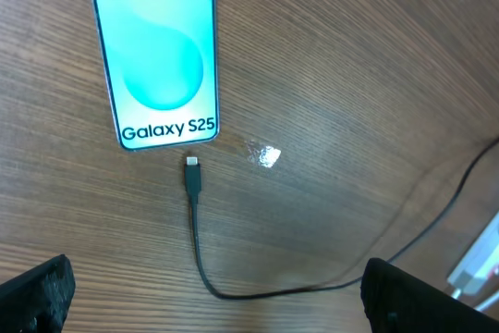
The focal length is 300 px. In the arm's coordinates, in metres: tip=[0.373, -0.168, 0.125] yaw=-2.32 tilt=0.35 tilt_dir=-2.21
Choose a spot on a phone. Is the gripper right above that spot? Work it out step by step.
Phone: pixel (157, 32)
Going straight down, the gripper lands at: (157, 143)
Error right in the image ~ 0.005 m
Error up in the image ~ 0.071 m
Image right, in the arm's axes = (cos(yaw), sin(yaw)) = (cos(-2.32), sin(-2.32)) = (-0.681, -0.732)
Image up, in the arm's axes = (-sin(yaw), cos(yaw)) = (0.732, -0.681)
Move = error right * image right + error up * image up = 0.005 * (-0.681, -0.732) + 0.071 * (0.732, -0.681) = (0.049, -0.052) m
Goal = tip + move = (0.373, -0.168) + (0.049, -0.052) = (0.422, -0.220) m
Distance to move = sqrt(0.049**2 + (-0.052)**2) = 0.071 m
Lined up (within 0.02 m)? 0.071 >= 0.02, so no
